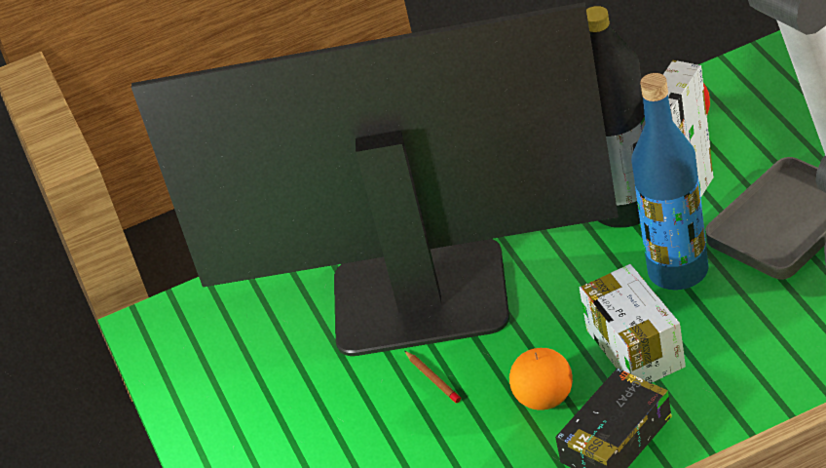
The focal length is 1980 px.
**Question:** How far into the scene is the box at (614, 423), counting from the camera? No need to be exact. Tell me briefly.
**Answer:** The box at (614, 423) lies at roughly 225 cm from the camera.

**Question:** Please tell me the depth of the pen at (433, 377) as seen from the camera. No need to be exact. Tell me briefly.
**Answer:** The pen at (433, 377) is at a depth of 240 cm.

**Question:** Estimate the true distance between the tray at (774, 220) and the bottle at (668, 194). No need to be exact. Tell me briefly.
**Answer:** The distance of the tray at (774, 220) from the bottle at (668, 194) is about 22 cm.

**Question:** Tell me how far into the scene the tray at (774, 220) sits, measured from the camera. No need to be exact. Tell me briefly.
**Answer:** Seen from the camera, the tray at (774, 220) lies at a depth of 250 cm.

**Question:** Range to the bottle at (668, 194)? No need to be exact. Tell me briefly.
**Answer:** Along the camera's viewing axis, the bottle at (668, 194) is 234 cm out.

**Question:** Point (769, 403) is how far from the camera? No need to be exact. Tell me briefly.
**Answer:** Along the camera's viewing axis, point (769, 403) is 229 cm out.

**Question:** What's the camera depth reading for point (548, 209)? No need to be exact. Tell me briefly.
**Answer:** Point (548, 209) lies at roughly 243 cm from the camera.

